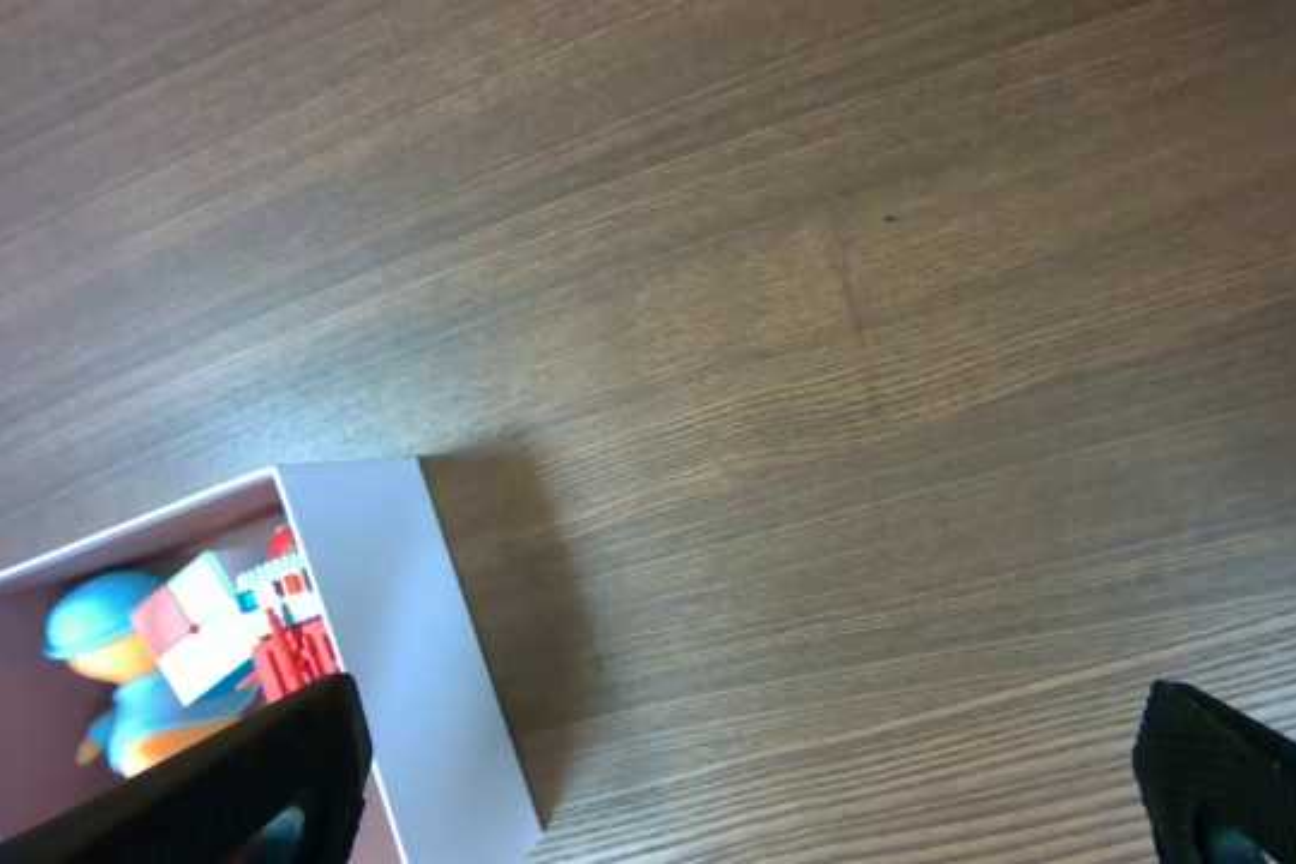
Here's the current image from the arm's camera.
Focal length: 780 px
The real width of the blue cap is roughly 1 in.
Along the camera's viewing axis, the blue cap is 14 in out.
